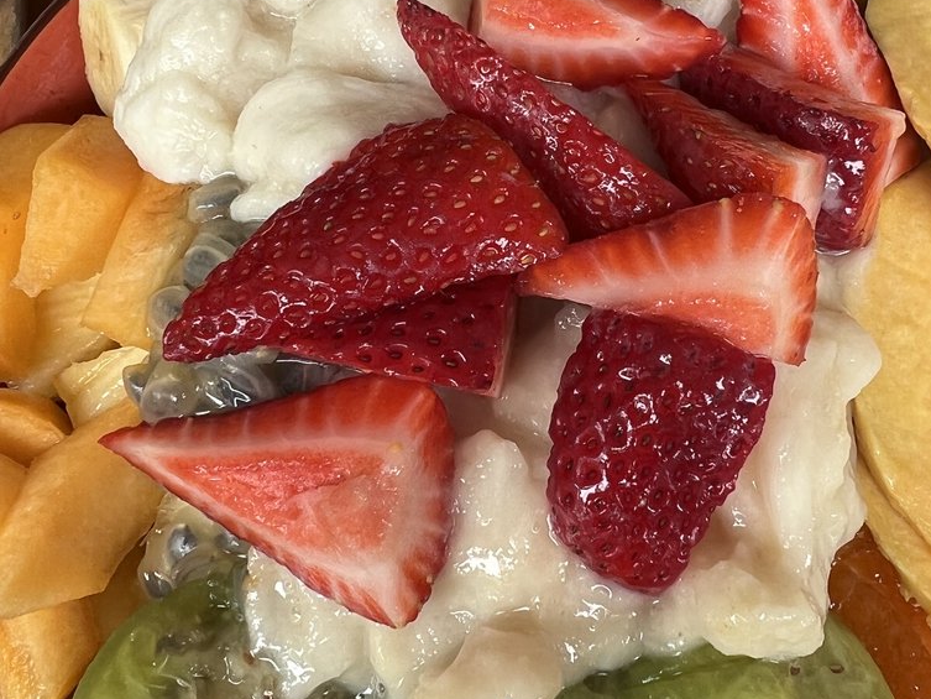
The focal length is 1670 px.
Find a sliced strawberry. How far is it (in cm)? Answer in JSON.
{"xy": [375, 239], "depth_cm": 24.9}
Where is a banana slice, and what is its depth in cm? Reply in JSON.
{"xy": [118, 27], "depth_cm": 30.7}
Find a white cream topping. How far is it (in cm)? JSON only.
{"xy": [340, 85], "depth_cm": 28.4}
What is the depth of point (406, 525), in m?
0.250
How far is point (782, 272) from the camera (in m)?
0.255
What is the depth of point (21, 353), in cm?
30.1
